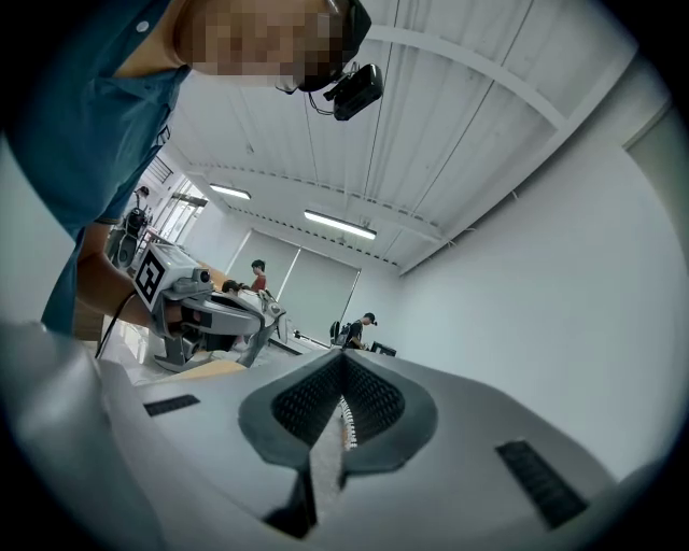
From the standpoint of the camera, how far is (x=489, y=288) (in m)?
1.12

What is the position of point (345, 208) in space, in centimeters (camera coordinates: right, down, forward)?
(0.4, -94.7, 215.6)

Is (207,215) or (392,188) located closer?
(392,188)

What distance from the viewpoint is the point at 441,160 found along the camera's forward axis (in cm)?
118.9

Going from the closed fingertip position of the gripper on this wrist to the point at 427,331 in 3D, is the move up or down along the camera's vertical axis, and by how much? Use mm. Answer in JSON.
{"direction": "down", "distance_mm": 678}

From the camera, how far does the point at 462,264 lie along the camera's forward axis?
1.64 meters

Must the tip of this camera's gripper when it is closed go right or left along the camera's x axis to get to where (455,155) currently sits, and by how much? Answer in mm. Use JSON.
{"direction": "right", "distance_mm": 993}

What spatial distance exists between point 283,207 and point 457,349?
369.0cm

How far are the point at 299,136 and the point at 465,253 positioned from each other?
2.33 metres

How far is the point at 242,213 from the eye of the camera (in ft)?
13.84

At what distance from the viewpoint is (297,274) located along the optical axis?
404.1 centimetres

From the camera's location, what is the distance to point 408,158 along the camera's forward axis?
4.360ft

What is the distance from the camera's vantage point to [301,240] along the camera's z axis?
408.4 centimetres

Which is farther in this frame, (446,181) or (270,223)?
(270,223)

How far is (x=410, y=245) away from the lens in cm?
280.2

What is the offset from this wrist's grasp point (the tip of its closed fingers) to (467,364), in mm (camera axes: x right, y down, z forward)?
(1030, 683, 949)

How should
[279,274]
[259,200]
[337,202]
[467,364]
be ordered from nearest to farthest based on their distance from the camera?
[467,364] < [337,202] < [259,200] < [279,274]

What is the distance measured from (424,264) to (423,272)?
19.0 cm

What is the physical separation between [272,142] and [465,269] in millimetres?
2772

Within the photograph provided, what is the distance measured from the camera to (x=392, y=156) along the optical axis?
1.38m

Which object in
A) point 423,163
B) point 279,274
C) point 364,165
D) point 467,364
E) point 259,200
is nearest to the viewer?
point 467,364

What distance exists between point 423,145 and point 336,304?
341.1 cm

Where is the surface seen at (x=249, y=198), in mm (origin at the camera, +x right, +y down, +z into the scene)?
(-1746, -1419, 2543)

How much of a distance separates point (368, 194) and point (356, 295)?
92.44 inches

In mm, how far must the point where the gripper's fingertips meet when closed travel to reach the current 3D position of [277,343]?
4174

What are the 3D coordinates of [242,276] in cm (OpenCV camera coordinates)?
(-278.1, 0.0, 398.9)

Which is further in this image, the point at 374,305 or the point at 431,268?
the point at 374,305
